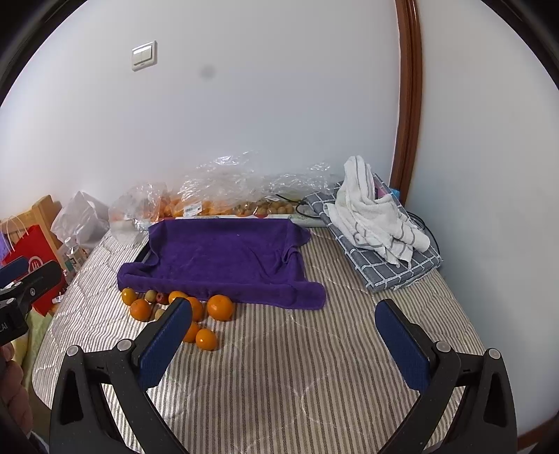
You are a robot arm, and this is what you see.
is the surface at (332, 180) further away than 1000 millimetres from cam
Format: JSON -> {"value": false}
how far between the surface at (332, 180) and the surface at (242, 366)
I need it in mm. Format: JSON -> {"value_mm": 481}
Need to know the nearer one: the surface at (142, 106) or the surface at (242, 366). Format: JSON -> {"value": "surface at (242, 366)"}
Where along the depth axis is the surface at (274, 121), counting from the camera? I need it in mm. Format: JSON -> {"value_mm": 536}
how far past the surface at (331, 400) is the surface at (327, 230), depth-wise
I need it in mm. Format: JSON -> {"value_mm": 315}
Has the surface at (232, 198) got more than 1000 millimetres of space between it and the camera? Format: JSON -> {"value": false}
